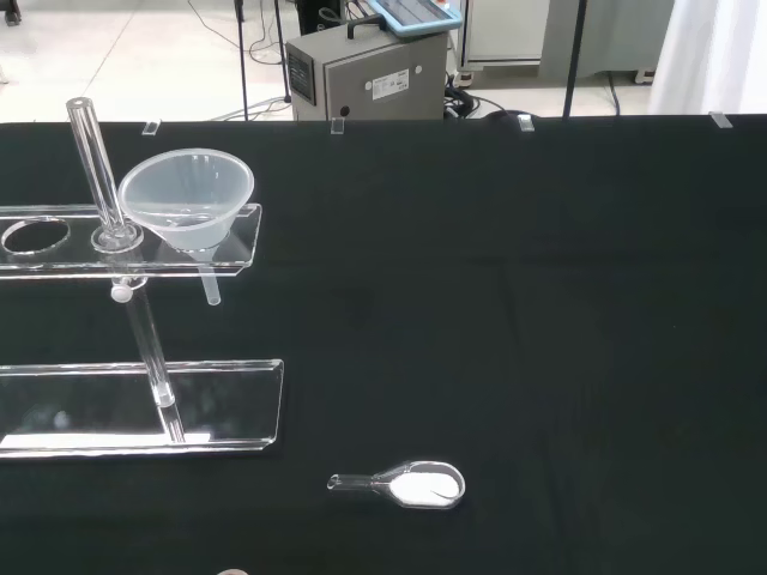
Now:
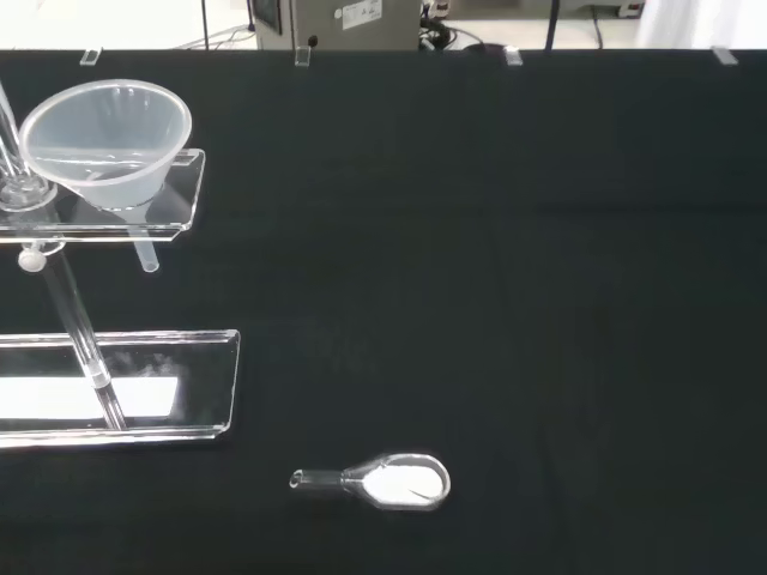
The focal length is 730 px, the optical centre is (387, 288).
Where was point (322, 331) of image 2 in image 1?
[355, 360]
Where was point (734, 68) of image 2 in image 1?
[730, 132]
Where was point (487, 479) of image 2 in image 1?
[497, 485]
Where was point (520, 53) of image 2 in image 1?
[533, 121]
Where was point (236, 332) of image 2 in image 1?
[280, 361]
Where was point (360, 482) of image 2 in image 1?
[387, 484]
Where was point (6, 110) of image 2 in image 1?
[108, 171]
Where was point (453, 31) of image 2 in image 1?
[476, 99]
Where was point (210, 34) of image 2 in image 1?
[249, 105]
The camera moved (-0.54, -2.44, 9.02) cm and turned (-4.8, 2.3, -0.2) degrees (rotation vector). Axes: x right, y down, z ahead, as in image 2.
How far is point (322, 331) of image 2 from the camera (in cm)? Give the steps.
In image 1: (355, 360)
Lens distortion: small
Without the rotation = (355, 360) rotated by (4.8, -2.3, 0.2) degrees = (326, 299)
Shift in y = 299 - 331 = -32 px
Pixels from centre = 299 - 288 = 11 px
Depth = (focal length * move down - pixels from centre * move ahead) / shift = (730 * (-2.44) - 11 * 9.02) / (-32) = (-1781.2 - 99.22) / (-32) = -1880.42 / (-32) = 58.8 cm
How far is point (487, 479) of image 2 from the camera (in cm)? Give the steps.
In image 1: (497, 485)
Lens distortion: small
Without the rotation = (497, 485) rotated by (4.8, -2.3, 0.2) degrees = (465, 420)
Shift in y = 420 - 479 = -59 px
Pixels from centre = 420 - 288 = 132 px
Depth = (focal length * move down - pixels from centre * move ahead) / shift = (730 * (-2.44) - 132 * 9.02) / (-59) = (-1781.2 - 1190.64) / (-59) = -2971.84 / (-59) = 50.4 cm
